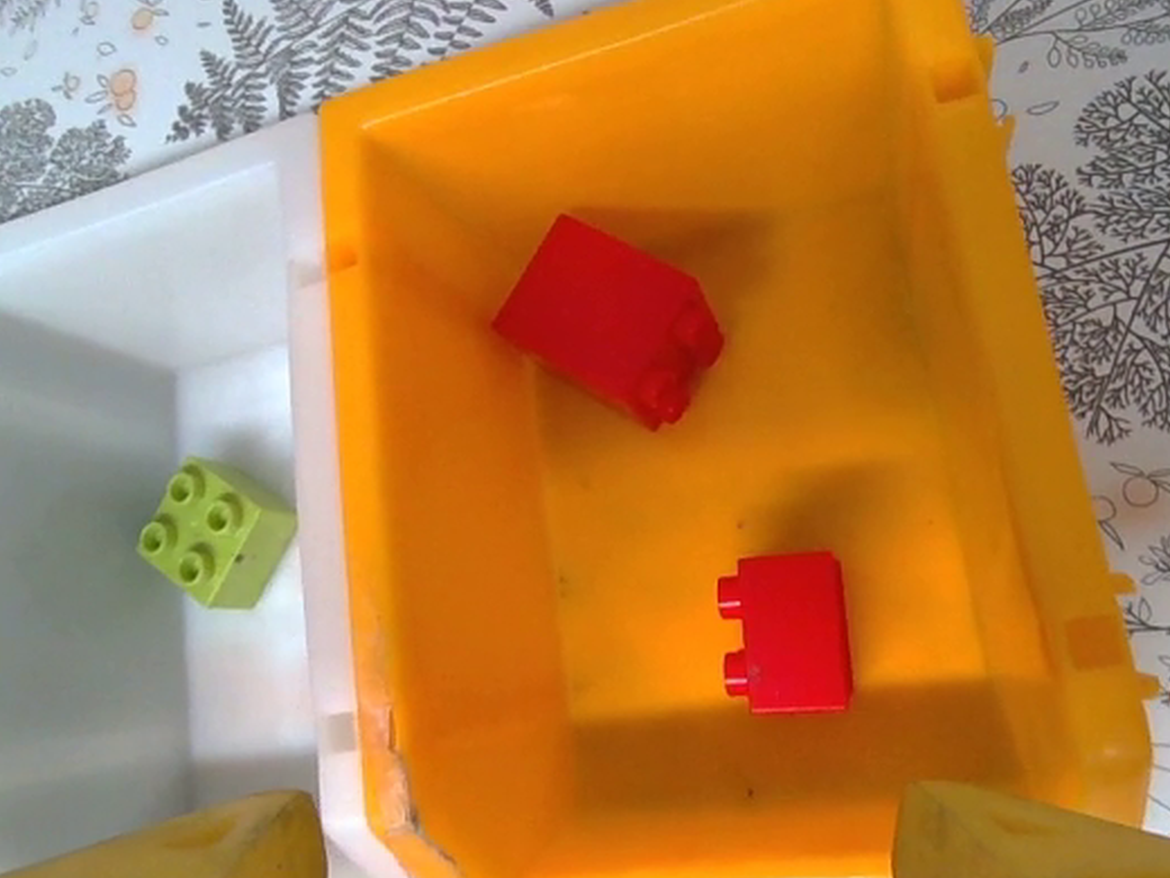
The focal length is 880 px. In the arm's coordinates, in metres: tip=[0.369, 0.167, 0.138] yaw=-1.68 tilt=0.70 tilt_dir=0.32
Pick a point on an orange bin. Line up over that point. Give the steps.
Orange bin: pixel (775, 122)
Going straight down, the gripper lands at: (777, 735)
Gap right in the picture ≈ 0.013 m
Gap up in the picture ≈ 0.131 m
Picture right, in the arm's axes = (cos(yaw), sin(yaw)) = (cos(-1.68), sin(-1.68)) = (-0.109, -0.994)
Picture up, in the arm's axes = (-sin(yaw), cos(yaw)) = (0.994, -0.109)
Move = gap right × picture right + gap up × picture up = 0.013 × (-0.109, -0.994) + 0.131 × (0.994, -0.109) = (0.129, -0.027) m
Target = tip + move = (0.369, 0.167) + (0.129, -0.027) = (0.498, 0.140) m
Distance to move = √(0.129² + (-0.027)²) = 0.132 m
Lined up to begin with (within 0.02 m)? 0.132 ≥ 0.02, so no
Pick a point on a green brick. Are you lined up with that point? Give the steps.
Green brick: pixel (219, 532)
Going straight down, the gripper lands at: (777, 735)
Gap right in the picture ≈ -0.143 m
Gap up in the picture ≈ 0.054 m
Picture right, in the arm's axes = (cos(yaw), sin(yaw)) = (cos(-1.68), sin(-1.68)) = (-0.109, -0.994)
Picture up, in the arm's axes = (-sin(yaw), cos(yaw)) = (0.994, -0.109)
Move = gap right × picture right + gap up × picture up = -0.143 × (-0.109, -0.994) + 0.054 × (0.994, -0.109) = (0.069, 0.136) m
Target = tip + move = (0.369, 0.167) + (0.069, 0.136) = (0.438, 0.303) m
Distance to move = √(0.069² + 0.136²) = 0.153 m
Lined up (within 0.02 m)? 0.153 ≥ 0.02, so no
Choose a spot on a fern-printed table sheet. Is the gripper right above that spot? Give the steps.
Fern-printed table sheet: pixel (39, 77)
Going straight down, the gripper lands at: (777, 735)
Gap right in the picture ≈ -0.257 m
Gap up in the picture ≈ 0.234 m
Picture right, in the arm's axes = (cos(yaw), sin(yaw)) = (cos(-1.68), sin(-1.68)) = (-0.109, -0.994)
Picture up, in the arm's axes = (-sin(yaw), cos(yaw)) = (0.994, -0.109)
Move = gap right × picture right + gap up × picture up = -0.257 × (-0.109, -0.994) + 0.234 × (0.994, -0.109) = (0.261, 0.230) m
Target = tip + move = (0.369, 0.167) + (0.261, 0.230) = (0.630, 0.397) m
Distance to move = √(0.261² + 0.230²) = 0.348 m
Lined up (within 0.02 m)? 0.348 ≥ 0.02, so no
